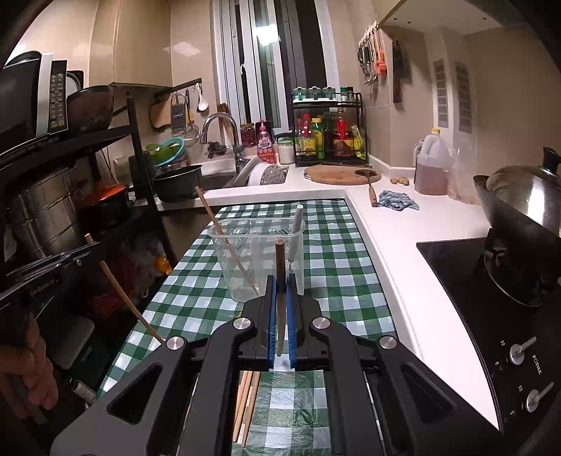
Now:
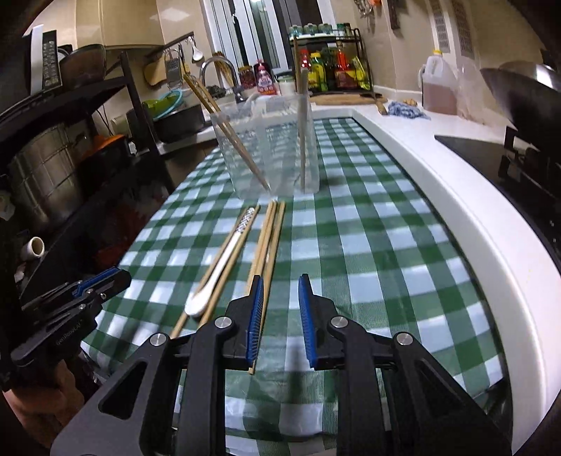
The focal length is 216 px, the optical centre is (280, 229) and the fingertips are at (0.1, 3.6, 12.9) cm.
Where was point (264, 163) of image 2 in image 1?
[253, 264]
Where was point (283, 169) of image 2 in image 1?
[271, 269]
